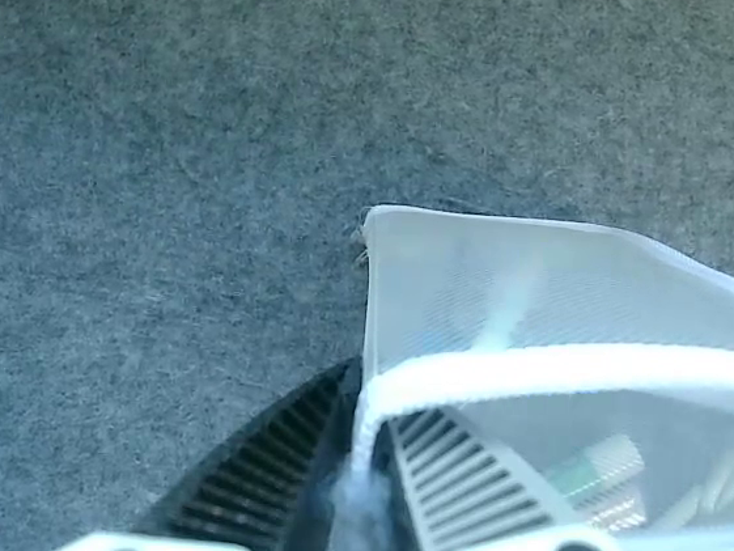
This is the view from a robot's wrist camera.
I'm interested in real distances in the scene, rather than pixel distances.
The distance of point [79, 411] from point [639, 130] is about 32 centimeters.
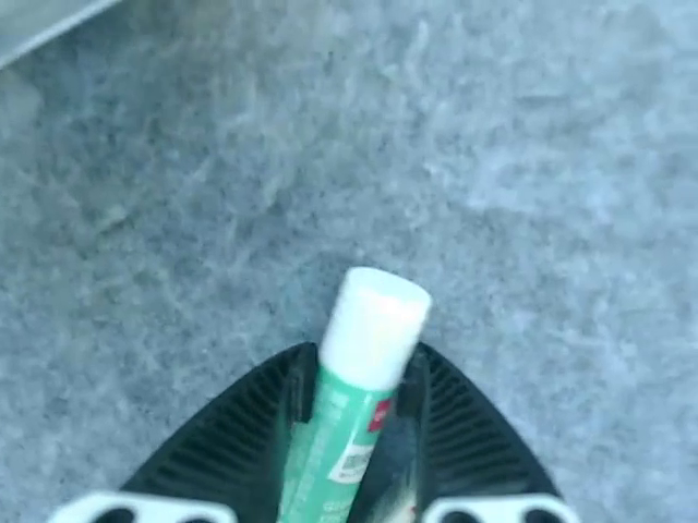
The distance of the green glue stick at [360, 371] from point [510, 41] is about 8 centimeters.
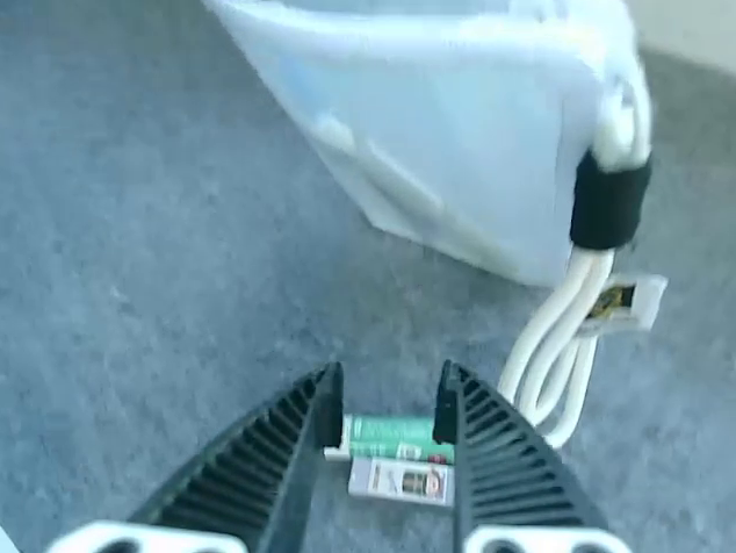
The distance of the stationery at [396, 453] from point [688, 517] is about 13 centimeters.
